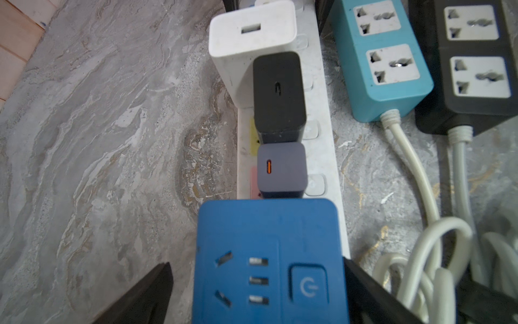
1. With depth held fixed, what translation aligns the gripper with the blue plug at [269, 260]?
a: 0.2 in to the right, then 0.9 in down
b: 0.2 in to the right, then 0.9 in up
b
2. With depth held fixed, what translation aligns the gripper with the black charger at [277, 92]?
a: 0.5 in to the right, then 3.0 in up
b: 0.5 in to the right, then 3.0 in down
a
3. What's the along-axis gap between the gripper tips and the black charger at [277, 92]?
a: 1.9 in
b: 4.2 in
a
